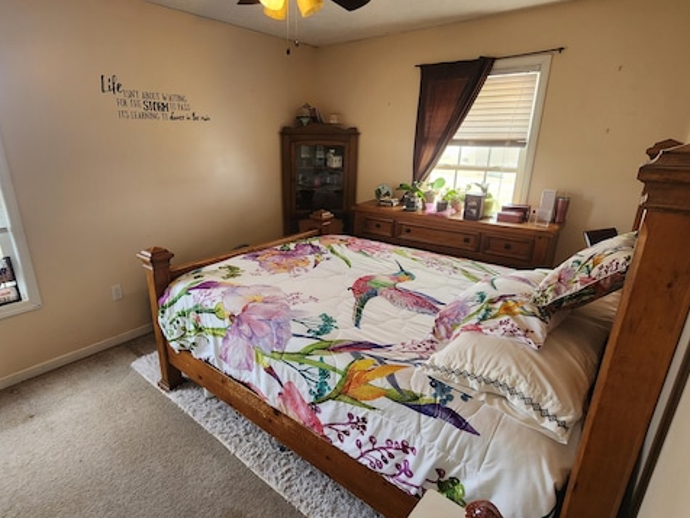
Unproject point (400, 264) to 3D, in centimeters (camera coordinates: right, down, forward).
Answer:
(36, 4, 252)

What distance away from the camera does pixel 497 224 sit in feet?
10.1

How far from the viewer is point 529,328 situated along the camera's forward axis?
1236 millimetres

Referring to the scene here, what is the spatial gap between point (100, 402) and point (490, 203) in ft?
10.7

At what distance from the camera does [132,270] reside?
2.86m

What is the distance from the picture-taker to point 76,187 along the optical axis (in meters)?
2.45

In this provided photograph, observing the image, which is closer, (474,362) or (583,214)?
(474,362)

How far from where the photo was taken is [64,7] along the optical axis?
2.25 m

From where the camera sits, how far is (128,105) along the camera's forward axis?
262 centimetres

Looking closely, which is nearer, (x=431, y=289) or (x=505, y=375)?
(x=505, y=375)

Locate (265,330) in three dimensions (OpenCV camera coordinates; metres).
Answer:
(-0.37, 0.33, 1.67)

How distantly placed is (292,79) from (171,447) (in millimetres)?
3448

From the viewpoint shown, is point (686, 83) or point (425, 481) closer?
point (425, 481)

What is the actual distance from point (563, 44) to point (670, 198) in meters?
2.73

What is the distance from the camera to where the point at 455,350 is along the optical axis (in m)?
1.26

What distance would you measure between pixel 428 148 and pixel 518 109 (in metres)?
0.74

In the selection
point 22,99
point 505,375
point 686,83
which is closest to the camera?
point 505,375

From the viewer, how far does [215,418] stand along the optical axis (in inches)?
80.5

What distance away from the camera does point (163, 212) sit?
298cm

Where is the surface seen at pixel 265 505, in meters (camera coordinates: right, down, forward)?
(-0.35, 1.08, 1.58)

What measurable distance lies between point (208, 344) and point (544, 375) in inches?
59.2

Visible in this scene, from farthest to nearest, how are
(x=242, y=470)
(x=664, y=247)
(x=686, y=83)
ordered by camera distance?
(x=686, y=83) > (x=242, y=470) > (x=664, y=247)

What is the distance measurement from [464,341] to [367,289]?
2.83 ft
